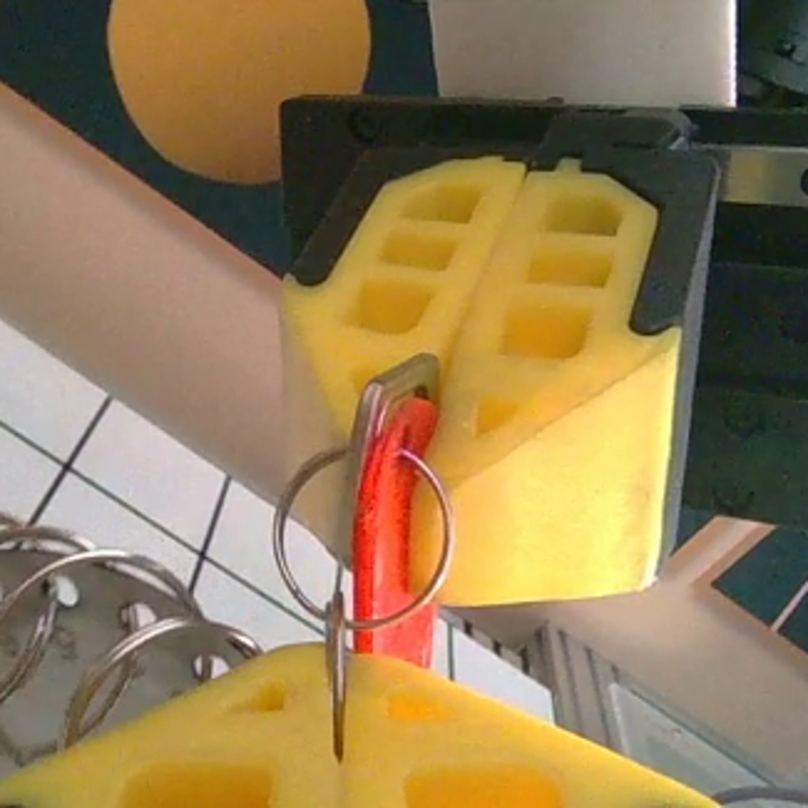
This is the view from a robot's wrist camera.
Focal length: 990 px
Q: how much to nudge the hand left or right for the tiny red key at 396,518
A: right 0.006 m
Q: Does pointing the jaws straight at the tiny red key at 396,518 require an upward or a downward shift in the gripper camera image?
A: up
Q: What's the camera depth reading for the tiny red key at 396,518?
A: 0.100 m
